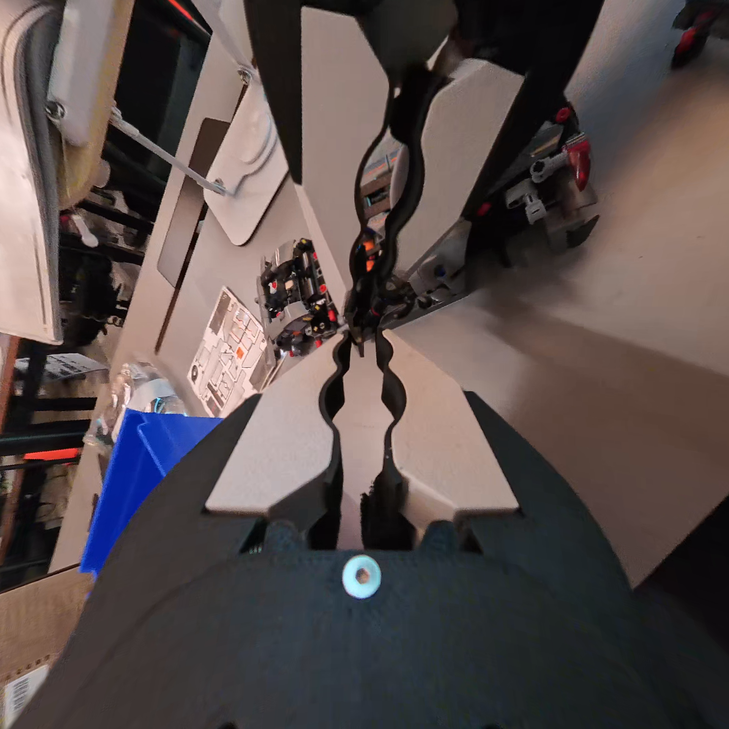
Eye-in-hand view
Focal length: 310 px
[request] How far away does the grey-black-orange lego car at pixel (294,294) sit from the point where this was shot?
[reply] About 275 millimetres.
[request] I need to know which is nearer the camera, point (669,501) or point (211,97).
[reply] Point (669,501).
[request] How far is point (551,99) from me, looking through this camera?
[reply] About 93 millimetres.
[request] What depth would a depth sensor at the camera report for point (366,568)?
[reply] About 51 millimetres.
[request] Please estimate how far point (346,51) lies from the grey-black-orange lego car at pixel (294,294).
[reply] About 204 millimetres.
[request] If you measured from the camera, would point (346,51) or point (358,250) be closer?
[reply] Point (346,51).
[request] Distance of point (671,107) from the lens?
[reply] About 163 millimetres.
